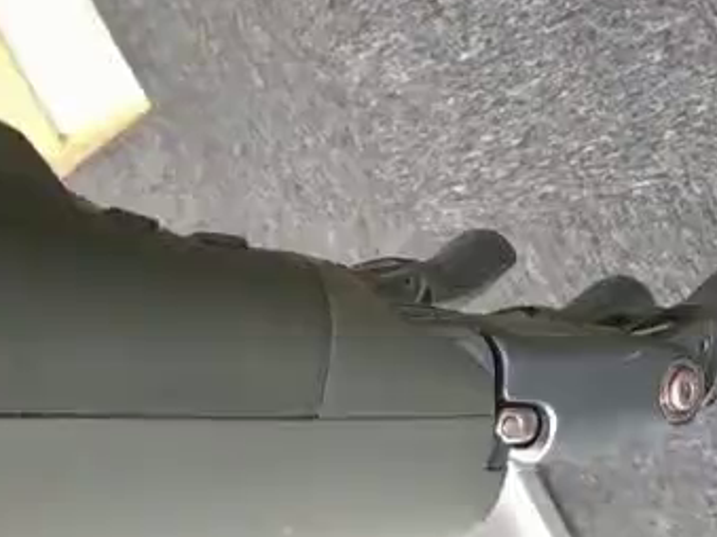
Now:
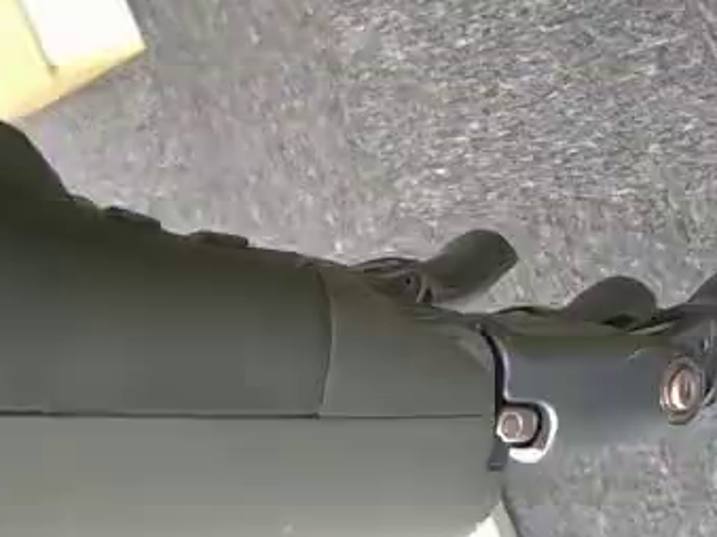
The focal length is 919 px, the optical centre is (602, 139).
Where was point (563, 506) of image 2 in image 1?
[622, 512]
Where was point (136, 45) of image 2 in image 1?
[141, 105]
